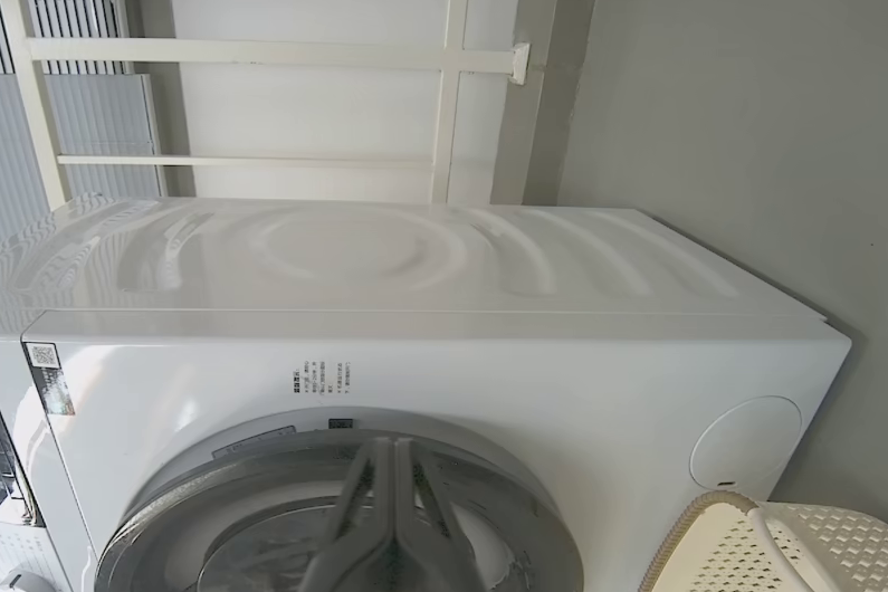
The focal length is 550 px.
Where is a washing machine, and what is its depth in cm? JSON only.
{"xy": [156, 368], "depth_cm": 40.9}
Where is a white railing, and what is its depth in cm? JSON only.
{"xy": [445, 57], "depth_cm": 99.1}
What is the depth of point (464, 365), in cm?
42.1
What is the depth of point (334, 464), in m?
0.408
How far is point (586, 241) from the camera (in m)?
0.606
